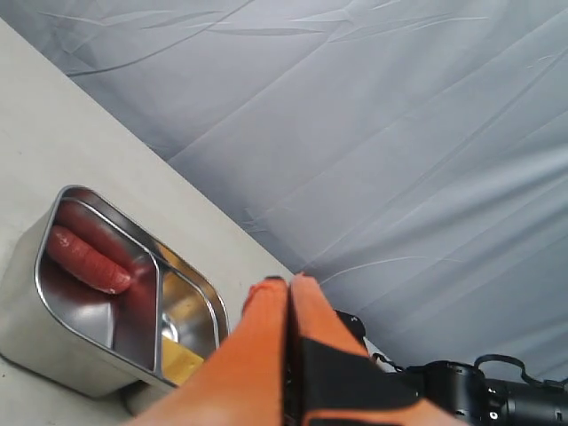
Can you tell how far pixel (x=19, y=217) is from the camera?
Approximately 38.5 cm.

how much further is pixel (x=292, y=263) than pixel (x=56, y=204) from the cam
By about 77.5 cm.

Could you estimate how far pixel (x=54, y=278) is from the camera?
It's about 37.9 cm away.

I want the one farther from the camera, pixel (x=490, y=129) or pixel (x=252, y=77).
Probably pixel (x=490, y=129).

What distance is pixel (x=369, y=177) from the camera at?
100.0 cm, roughly.

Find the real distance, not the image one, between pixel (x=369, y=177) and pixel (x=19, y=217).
It comes to 75.1 cm.

